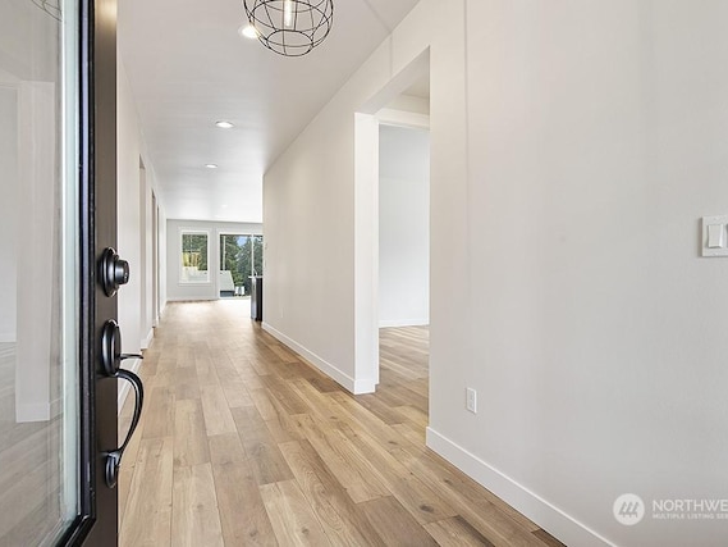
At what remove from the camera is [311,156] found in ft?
14.6

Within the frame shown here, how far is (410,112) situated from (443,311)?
6.85 feet

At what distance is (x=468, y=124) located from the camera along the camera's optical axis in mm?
2010

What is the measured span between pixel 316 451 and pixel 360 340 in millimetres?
1187

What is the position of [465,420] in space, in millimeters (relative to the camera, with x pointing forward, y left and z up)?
(2041, -496, -723)

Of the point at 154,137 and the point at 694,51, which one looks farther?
the point at 154,137

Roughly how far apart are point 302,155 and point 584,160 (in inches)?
147

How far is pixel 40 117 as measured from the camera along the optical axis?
536mm

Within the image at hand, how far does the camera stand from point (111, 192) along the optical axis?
2.35 ft

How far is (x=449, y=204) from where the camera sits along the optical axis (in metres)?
2.16

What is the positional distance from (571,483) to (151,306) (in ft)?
20.8

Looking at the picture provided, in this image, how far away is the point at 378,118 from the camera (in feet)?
11.2

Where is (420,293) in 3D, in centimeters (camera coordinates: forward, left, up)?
(756, -102, -37)

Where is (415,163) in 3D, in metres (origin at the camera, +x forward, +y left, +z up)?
(6.35, -0.78, 1.68)

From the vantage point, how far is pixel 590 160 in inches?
55.6

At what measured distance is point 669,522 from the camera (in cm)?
119

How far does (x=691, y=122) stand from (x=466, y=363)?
4.25 ft

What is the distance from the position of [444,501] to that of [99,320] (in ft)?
5.44

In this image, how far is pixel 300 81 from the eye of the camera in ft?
11.2

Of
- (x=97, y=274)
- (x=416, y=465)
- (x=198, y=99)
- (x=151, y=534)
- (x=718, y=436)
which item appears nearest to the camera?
(x=97, y=274)

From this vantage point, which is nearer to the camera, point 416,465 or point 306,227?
point 416,465

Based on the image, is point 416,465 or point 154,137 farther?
point 154,137

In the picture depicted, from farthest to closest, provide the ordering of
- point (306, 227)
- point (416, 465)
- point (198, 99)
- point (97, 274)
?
point (306, 227) > point (198, 99) > point (416, 465) > point (97, 274)
